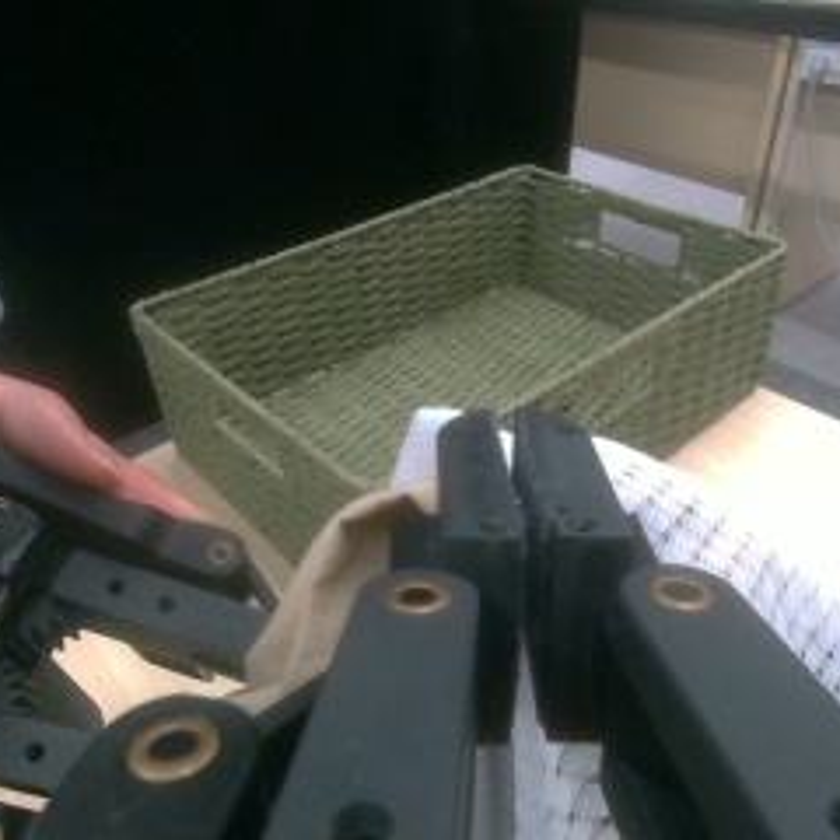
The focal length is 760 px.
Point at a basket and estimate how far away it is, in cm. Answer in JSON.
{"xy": [537, 292], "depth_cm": 70.9}
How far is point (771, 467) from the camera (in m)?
0.51
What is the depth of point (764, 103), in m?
1.56
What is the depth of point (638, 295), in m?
0.63
